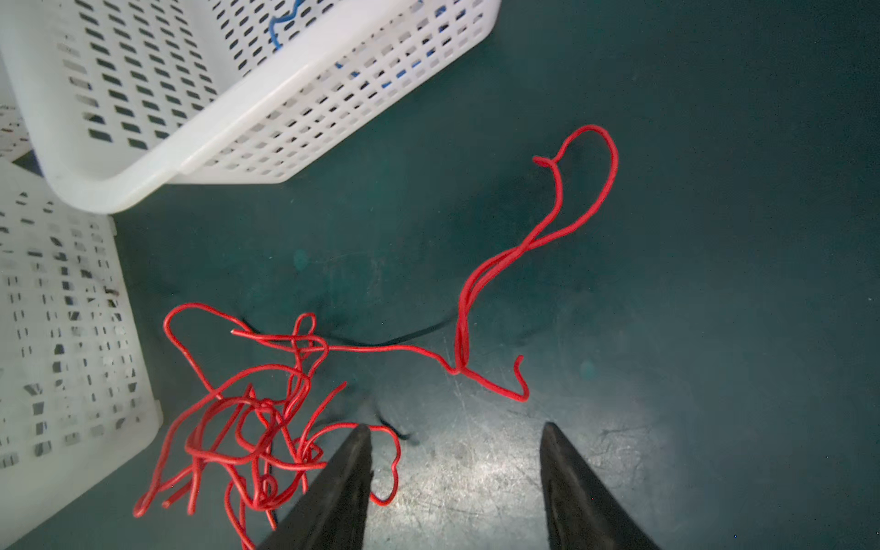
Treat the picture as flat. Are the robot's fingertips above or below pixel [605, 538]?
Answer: above
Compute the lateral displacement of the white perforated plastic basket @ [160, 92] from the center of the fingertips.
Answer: left by 181 mm
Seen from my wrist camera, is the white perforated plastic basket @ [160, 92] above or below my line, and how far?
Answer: up by 91 mm
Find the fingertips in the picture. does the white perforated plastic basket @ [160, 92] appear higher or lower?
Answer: higher
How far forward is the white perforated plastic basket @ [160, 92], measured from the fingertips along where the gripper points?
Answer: 157 mm
